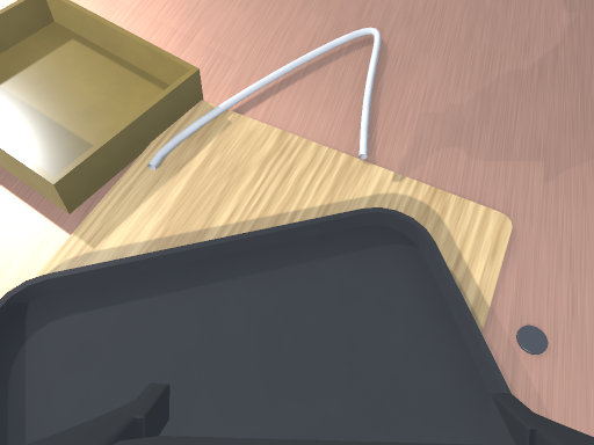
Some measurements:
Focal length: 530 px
[request] Operator question: is the tray seen at (81, 97) to the gripper's left in this view? Write 1 for yes and 0 for no.
[reply] 1
[request] If we only count the gripper's forward direction, how far is the tray seen at (81, 97) from the fingertips? A rough figure will do.
[reply] about 27 centimeters
[request] From fingertips to the coin, what's the distance? A rough figure will do.
[reply] about 22 centimeters
[request] How does the arm need to move the fingertips, in the gripper frame, to reach the spot at pixel (1, 187)? A rough figure will do.
[reply] left: 22 centimeters, up: 7 centimeters, forward: 22 centimeters
[request] Relative to the fingertips, is the spot at pixel (476, 126) or the spot at pixel (89, 161) nearer?
[reply] the spot at pixel (89, 161)
[request] Up or down in the image to point at the tray seen at (81, 97)?
[reply] up
